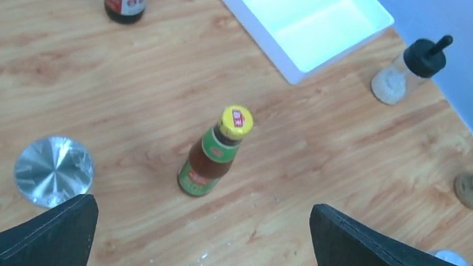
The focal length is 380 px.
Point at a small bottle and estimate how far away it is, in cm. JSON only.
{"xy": [419, 62], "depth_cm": 59.0}
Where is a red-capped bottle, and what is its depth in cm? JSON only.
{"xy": [126, 2], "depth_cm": 55.4}
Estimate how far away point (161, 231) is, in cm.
49.4
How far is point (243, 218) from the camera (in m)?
0.529
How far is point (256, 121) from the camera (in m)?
0.597
